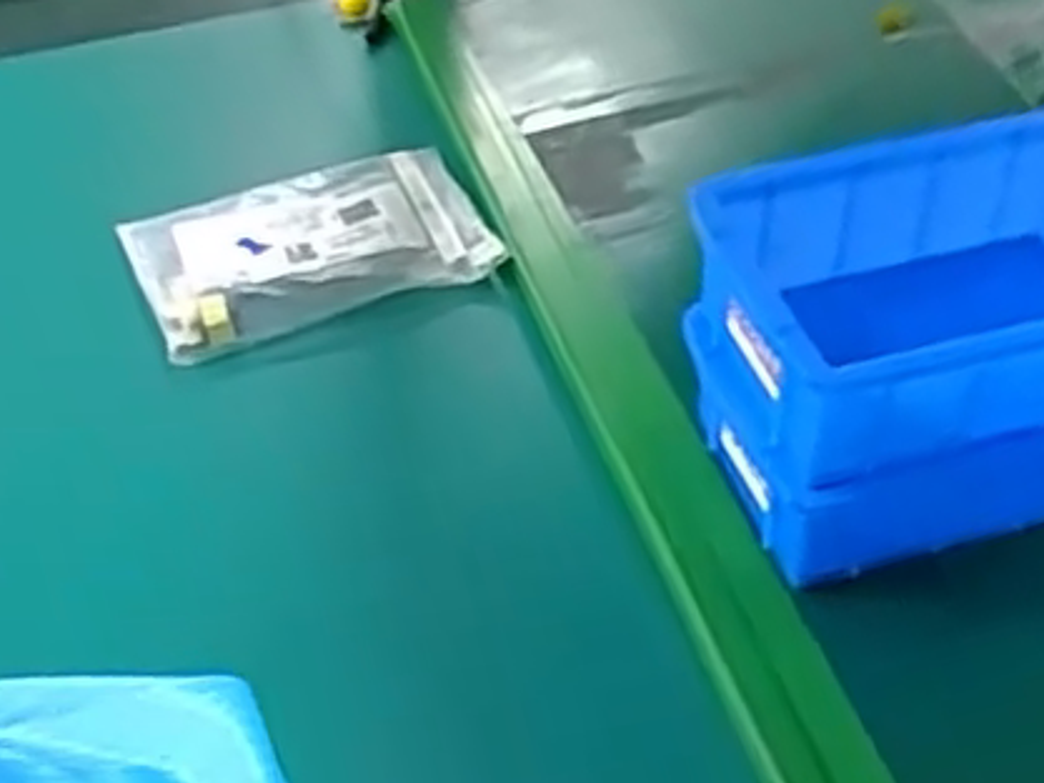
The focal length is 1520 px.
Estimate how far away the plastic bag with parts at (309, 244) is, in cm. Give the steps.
Edge pixels: (144, 299), (472, 203)
True span ≈ 14.4 cm
Span in pixels = √((472 - 144)² + (299 - 203)²) = 342 px
Depth = focal length · true span / span in pixels = 1520 · 14.4 / 342 = 64.0 cm
